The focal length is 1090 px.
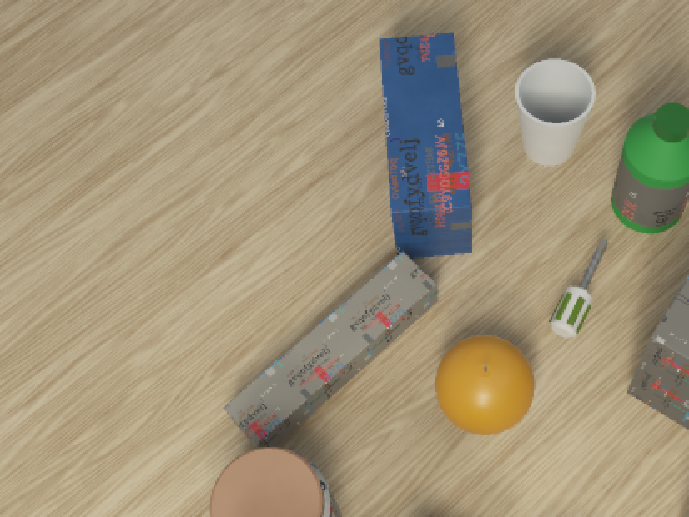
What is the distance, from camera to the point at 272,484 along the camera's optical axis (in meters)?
0.79

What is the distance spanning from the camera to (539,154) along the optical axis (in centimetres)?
99.1

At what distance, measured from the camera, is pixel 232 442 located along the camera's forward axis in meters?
0.93

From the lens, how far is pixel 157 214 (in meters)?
1.03

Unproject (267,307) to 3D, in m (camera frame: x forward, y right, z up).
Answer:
(0.982, -0.068, -0.044)

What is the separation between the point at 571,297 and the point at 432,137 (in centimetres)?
18.2

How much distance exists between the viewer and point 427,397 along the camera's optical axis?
3.056 feet

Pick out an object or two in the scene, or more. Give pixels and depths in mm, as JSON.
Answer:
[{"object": "bottle", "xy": [658, 169], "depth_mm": 878}]

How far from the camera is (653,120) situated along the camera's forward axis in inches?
34.59

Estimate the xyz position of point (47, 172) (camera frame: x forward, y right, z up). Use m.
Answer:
(1.065, -0.286, 0.083)

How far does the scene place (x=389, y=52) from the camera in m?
0.97

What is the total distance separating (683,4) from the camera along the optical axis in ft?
3.52
